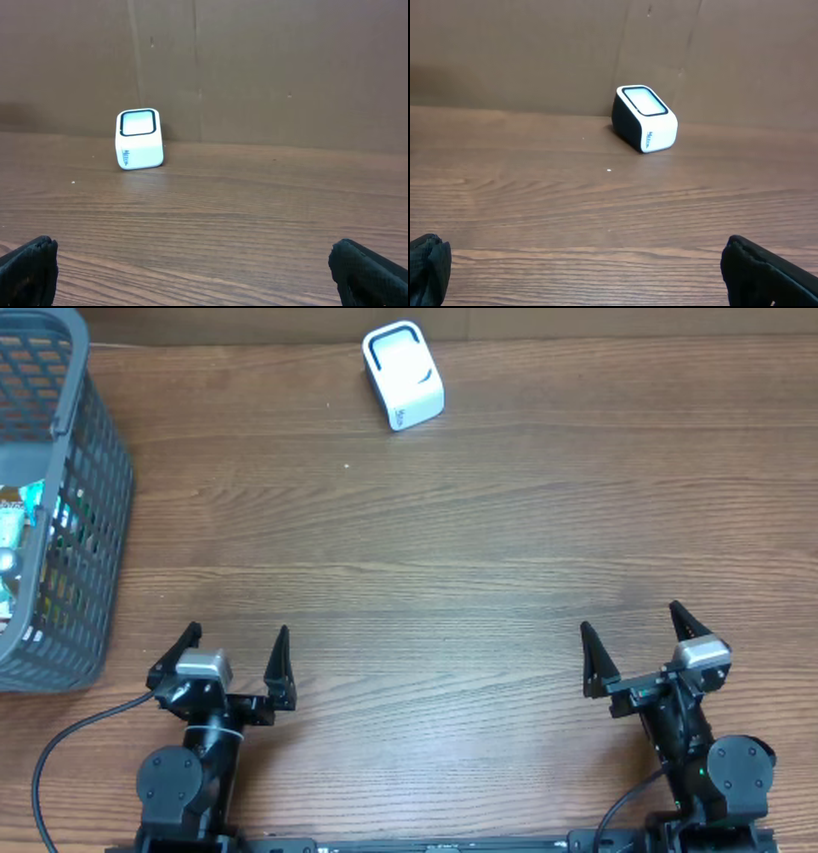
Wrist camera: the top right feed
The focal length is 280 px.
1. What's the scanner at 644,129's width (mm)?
142
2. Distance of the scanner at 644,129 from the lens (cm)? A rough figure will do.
48
